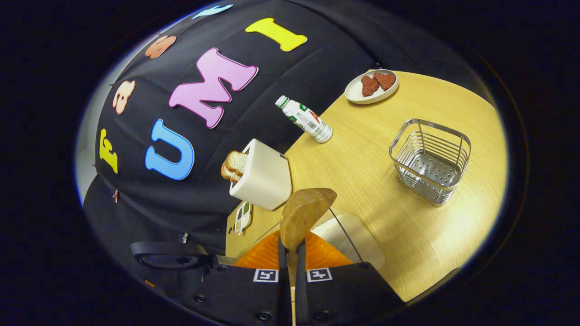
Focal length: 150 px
Prompt: Compare point [394, 183] with point [228, 126]: which one is closer to the camera?
Response: point [394, 183]

Prompt: Camera distance of point [306, 166]? I need it in cm. Digits only.
Response: 45.1

Prompt: How far does point [311, 59] lie from the point of view of this shot? I need it in cm. Digits only.
Response: 47.9

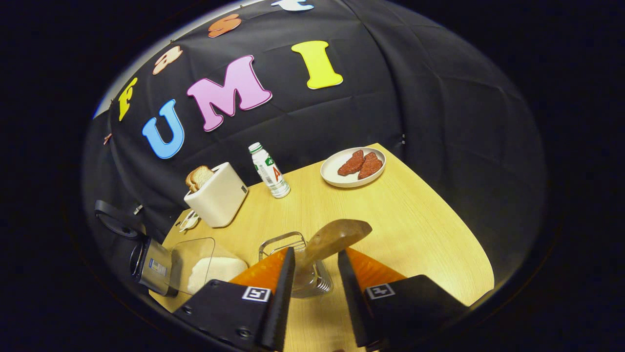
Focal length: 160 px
Prompt: Compare point [405, 254] with the small bottle at [269, 170]: which one is closer to the camera?
Response: point [405, 254]

Prompt: Camera distance of the white toaster at [218, 195]? I need it in cm. Digits only.
Response: 43.4

Prompt: How far does point [238, 256] lie from the point of view of this shot? I need it in cm. Digits only.
Response: 31.3

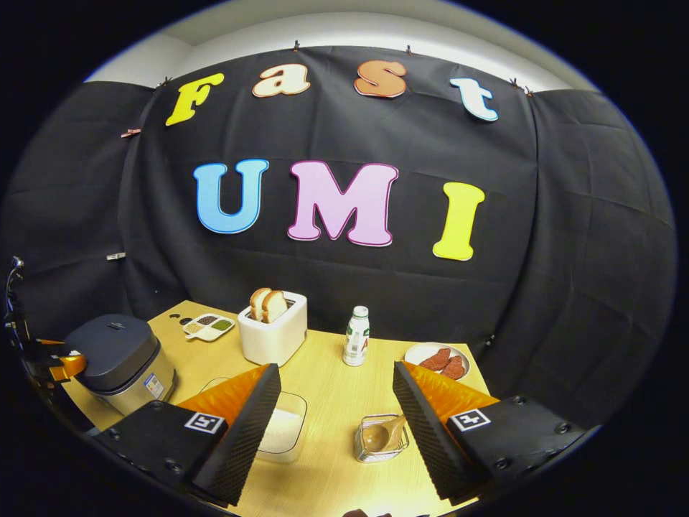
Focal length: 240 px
Prompt: Compare the white toaster at [273, 329] with the divided dish at [207, 327]: which one is closer to the camera?
Response: white toaster

Prompt: Camera distance of the wooden table at [328, 402]? I need it in cm. Digits only.
Response: 43.3

Prompt: How far does point [503, 133] lie from the point of view of this shot? I need it in cm. Digits only.
Response: 61.9

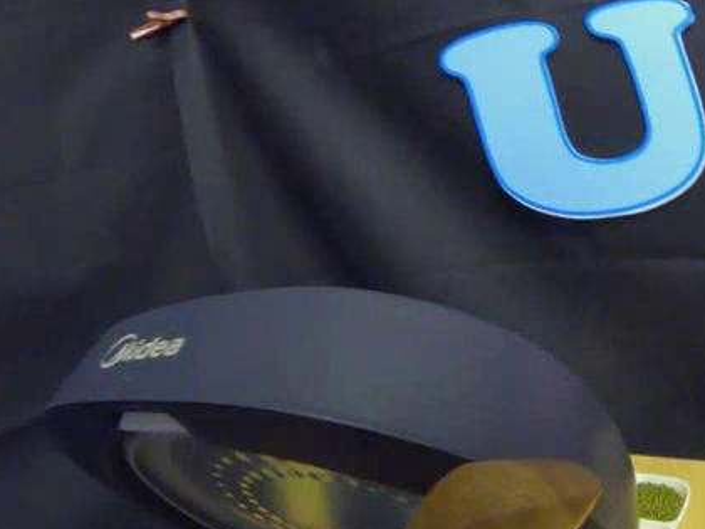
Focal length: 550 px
Prompt: Compare point [116, 299] with point [432, 93]: which one is closer to the camera?
Response: point [432, 93]

Prompt: Camera distance of point [219, 197]? I need it in cm. Digits only.
Response: 96.6

Prompt: How far does point [603, 329] lie from the point of view of this shot? I need it in cm. Digits only.
Response: 64.0

